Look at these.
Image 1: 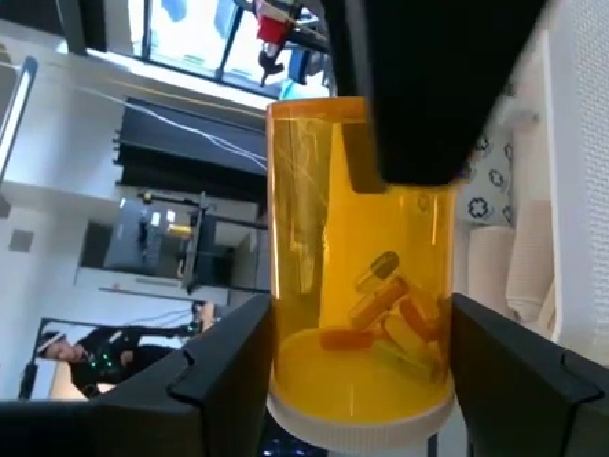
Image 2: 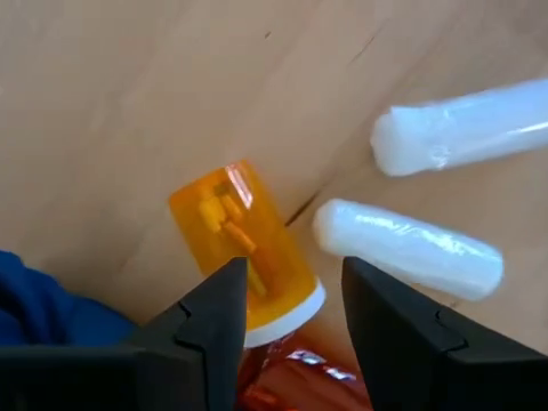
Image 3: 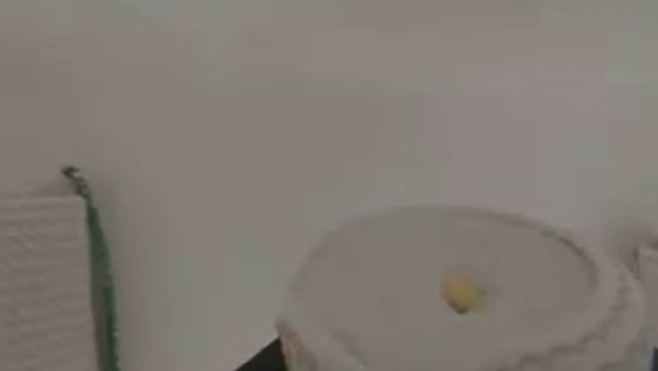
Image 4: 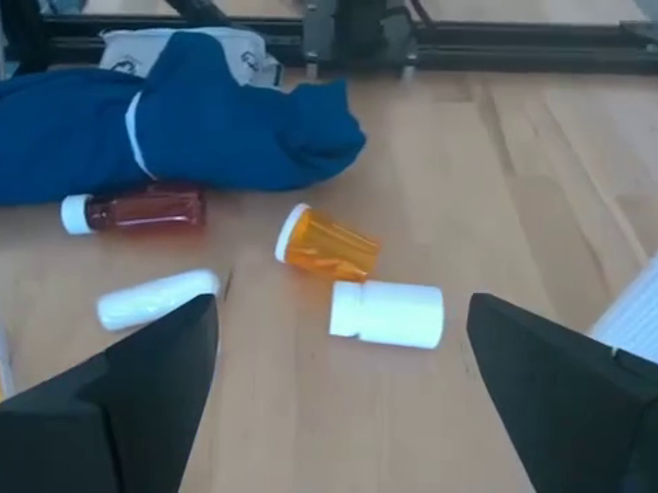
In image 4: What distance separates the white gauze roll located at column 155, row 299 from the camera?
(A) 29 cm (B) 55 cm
(A)
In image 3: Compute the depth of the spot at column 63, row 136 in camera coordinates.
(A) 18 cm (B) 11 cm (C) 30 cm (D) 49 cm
(A)
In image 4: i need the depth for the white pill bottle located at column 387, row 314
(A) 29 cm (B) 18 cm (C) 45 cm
(A)
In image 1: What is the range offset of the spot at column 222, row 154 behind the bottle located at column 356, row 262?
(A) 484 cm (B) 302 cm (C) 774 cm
(A)
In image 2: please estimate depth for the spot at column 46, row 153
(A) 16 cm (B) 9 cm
(A)
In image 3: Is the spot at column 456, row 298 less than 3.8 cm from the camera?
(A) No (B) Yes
(A)
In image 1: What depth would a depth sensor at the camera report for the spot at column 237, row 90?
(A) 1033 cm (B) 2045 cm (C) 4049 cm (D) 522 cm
(D)
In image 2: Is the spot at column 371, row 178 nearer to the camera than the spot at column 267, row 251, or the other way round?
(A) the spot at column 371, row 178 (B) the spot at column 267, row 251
(B)
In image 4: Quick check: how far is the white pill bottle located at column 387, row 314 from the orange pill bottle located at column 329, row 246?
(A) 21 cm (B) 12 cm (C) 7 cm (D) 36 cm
(C)
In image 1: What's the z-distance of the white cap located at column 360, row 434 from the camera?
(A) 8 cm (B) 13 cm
(A)
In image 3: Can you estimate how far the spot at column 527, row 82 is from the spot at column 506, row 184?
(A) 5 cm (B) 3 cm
(B)
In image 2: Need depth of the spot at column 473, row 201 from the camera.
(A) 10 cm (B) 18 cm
(B)
